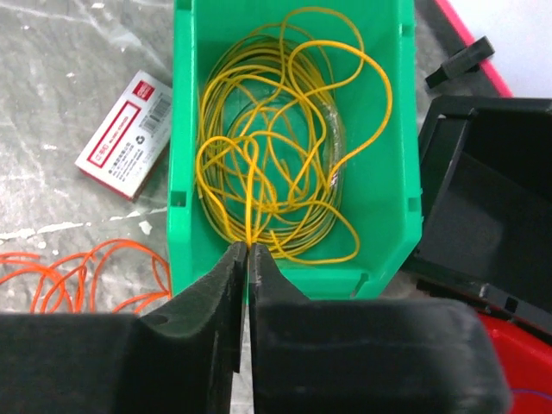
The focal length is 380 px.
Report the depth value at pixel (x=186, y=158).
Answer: 162 mm.
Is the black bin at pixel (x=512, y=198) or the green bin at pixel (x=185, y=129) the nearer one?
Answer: The closer one is the green bin.
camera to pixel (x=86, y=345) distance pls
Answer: It's 31 mm away.
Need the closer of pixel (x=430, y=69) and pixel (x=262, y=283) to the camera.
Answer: The nearer one is pixel (x=262, y=283).
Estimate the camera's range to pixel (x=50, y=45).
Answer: About 225 mm.
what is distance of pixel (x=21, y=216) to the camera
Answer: I'd say 215 mm.
